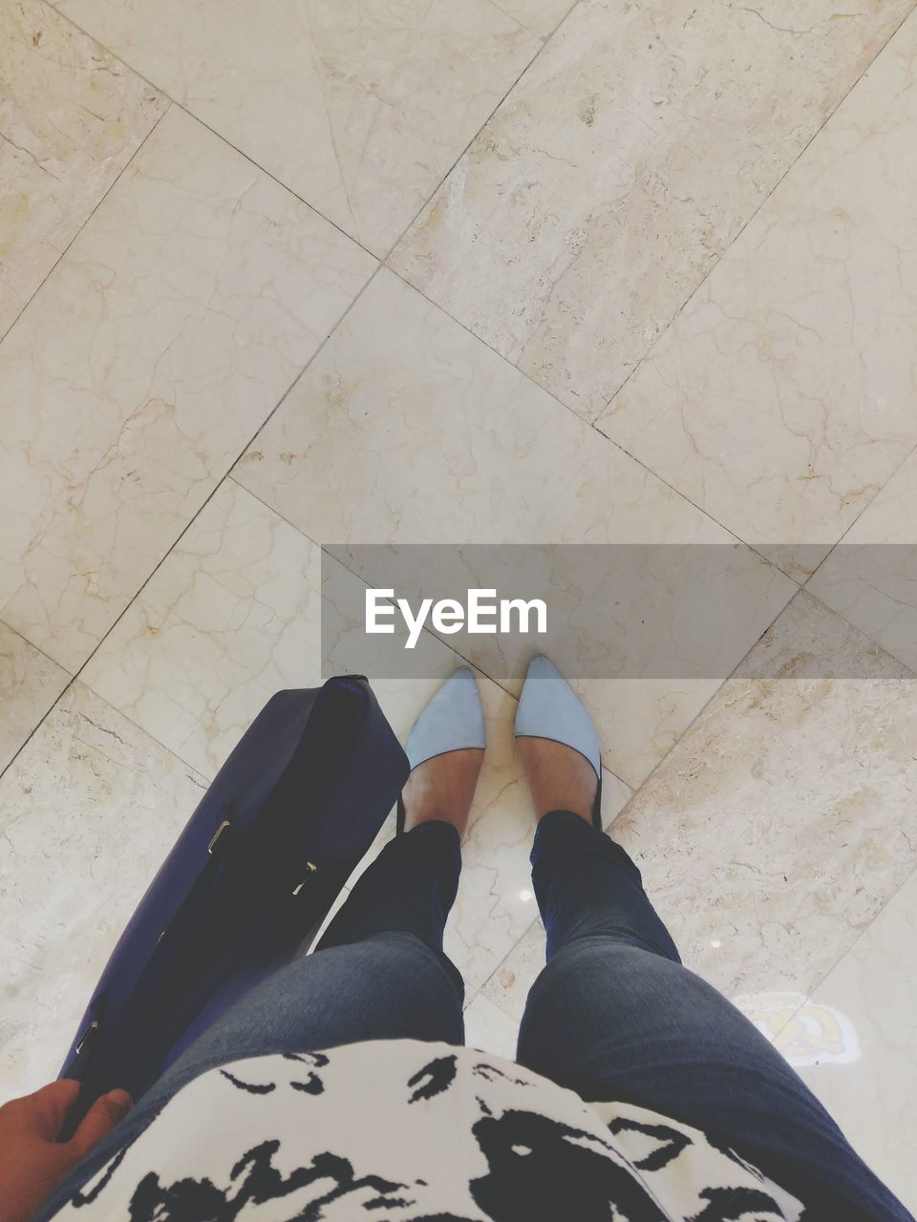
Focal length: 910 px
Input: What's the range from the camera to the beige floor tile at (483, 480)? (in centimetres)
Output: 97.7
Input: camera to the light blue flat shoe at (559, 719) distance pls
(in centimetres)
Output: 96.1
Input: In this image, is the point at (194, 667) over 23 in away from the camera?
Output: Yes.
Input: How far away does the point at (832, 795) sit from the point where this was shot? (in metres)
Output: 0.974
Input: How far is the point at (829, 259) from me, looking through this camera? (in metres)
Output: 0.958
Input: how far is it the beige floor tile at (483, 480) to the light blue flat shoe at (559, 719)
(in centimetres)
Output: 26.7
